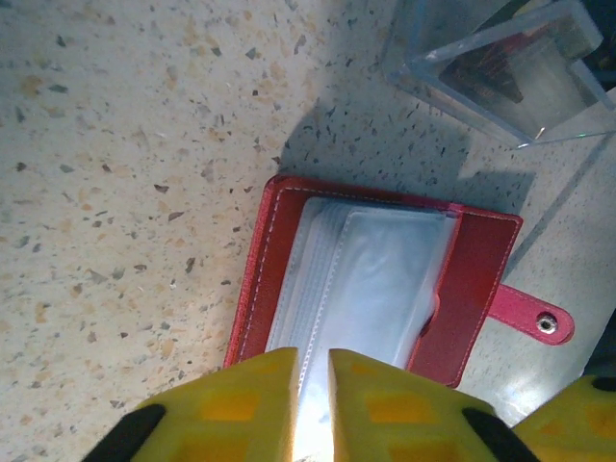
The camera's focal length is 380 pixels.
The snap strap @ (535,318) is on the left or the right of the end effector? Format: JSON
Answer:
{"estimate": "right"}
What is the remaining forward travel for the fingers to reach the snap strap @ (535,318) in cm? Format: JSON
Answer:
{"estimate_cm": 9.7}
